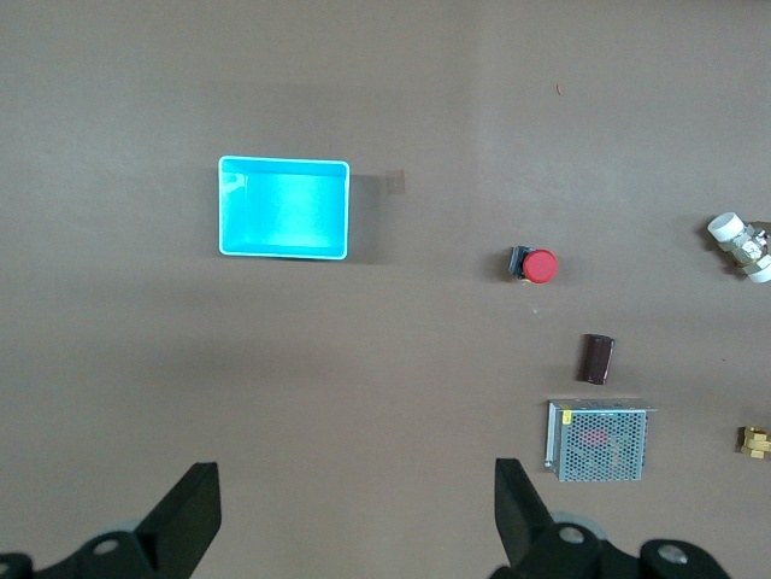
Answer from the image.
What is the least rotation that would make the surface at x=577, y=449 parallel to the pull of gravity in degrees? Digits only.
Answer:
88
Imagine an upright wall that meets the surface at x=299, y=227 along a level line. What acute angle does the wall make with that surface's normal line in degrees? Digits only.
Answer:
0
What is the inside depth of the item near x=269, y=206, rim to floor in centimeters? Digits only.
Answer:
6.8
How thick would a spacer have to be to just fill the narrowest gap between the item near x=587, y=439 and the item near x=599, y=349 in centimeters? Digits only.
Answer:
2.6
